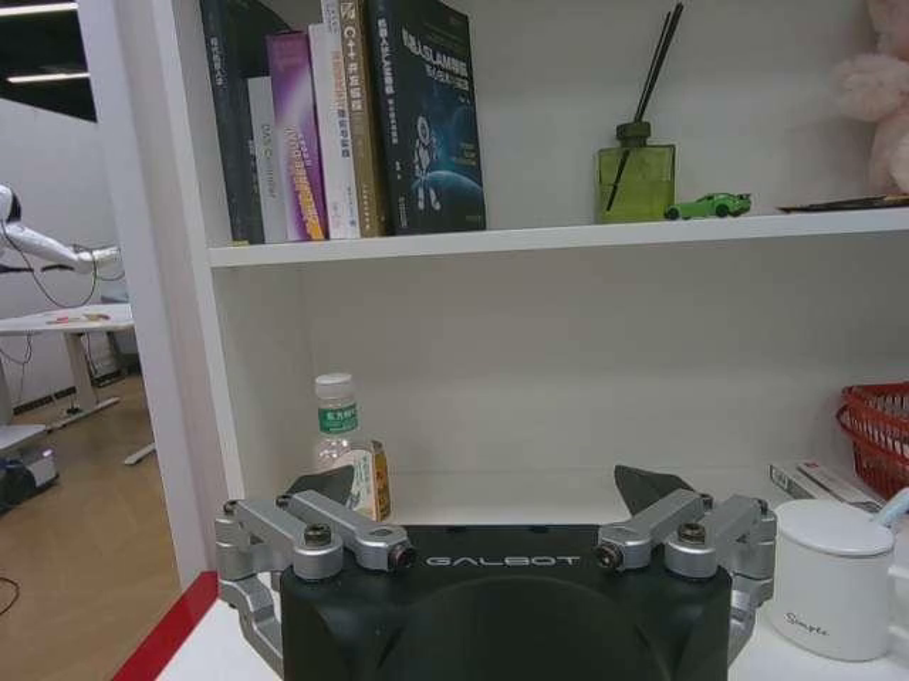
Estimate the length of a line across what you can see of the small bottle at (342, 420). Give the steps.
Actual span ≈ 3.6 cm
Edge pixels: (319, 423), (356, 419)
Span in the image = sqrt((356 - 319)^2 + (423 - 419)^2) = 37 px
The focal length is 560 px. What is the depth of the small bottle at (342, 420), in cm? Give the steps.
Distance from the camera = focal length * actual span / span in the image = 560 * 3.6 / 37 = 54.5 cm
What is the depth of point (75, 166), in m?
3.972
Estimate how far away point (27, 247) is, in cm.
235.3
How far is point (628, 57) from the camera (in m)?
0.646
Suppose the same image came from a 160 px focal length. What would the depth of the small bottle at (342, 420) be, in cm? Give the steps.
Distance from the camera = focal length * actual span / span in the image = 160 * 3.6 / 37 = 15.6 cm
